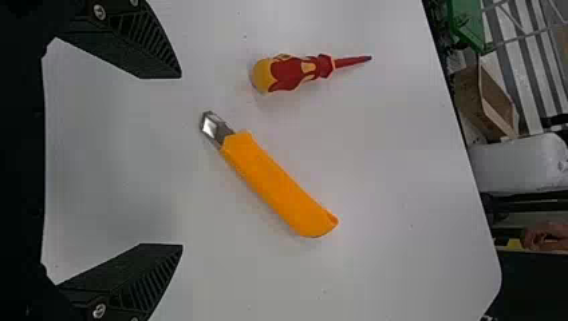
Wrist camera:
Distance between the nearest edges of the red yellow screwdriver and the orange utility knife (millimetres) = 37
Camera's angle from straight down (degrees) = 37
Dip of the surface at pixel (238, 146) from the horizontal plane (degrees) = 17
